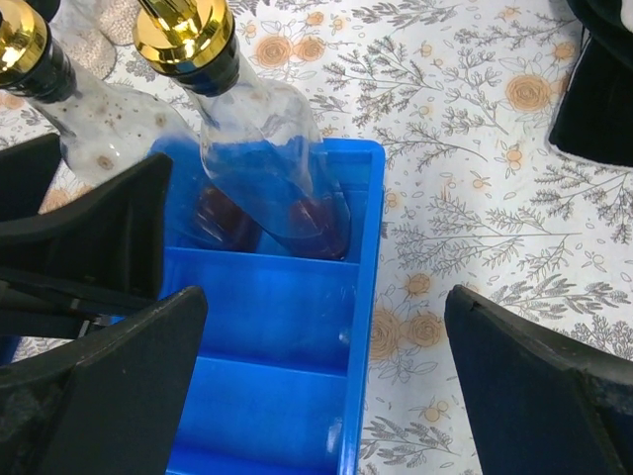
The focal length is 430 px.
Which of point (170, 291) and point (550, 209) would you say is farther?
point (170, 291)

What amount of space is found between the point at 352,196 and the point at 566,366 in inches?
12.01

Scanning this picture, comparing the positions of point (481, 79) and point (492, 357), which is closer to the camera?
point (492, 357)

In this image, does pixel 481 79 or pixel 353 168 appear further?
pixel 481 79

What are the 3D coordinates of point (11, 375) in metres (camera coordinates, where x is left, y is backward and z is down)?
(0.052, -0.074, 0.024)

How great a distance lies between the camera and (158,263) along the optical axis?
219 millimetres

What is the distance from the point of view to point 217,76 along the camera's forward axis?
0.158 metres

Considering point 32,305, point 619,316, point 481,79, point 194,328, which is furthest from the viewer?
point 481,79

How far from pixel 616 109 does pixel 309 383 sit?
352 millimetres

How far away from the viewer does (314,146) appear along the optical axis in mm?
237

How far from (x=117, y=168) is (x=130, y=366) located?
0.493ft

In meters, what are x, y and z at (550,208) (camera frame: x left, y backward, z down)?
(-0.203, -0.364, -0.025)

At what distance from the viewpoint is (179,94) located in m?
0.470

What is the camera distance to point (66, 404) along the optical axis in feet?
0.237

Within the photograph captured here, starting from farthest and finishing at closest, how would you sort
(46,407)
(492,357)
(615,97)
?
(615,97)
(492,357)
(46,407)

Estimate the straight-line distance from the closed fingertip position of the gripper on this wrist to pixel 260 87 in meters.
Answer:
0.098

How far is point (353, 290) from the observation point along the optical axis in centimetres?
37.3

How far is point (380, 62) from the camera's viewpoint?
433 millimetres

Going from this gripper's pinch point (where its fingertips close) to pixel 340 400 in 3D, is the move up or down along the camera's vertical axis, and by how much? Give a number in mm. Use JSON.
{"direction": "down", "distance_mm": 115}

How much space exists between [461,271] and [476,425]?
0.859 ft

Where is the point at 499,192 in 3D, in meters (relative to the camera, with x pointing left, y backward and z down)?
(-0.163, -0.376, -0.040)

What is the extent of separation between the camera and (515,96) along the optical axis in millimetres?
396

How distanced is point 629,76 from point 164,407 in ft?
1.431

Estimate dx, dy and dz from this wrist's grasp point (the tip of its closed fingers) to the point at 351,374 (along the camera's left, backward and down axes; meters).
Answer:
(-0.021, -0.131, 0.070)

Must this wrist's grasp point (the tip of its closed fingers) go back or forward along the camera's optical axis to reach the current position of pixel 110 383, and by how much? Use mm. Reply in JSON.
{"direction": "back", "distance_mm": 63}

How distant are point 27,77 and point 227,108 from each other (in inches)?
2.97

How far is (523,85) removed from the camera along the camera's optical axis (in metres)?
0.398
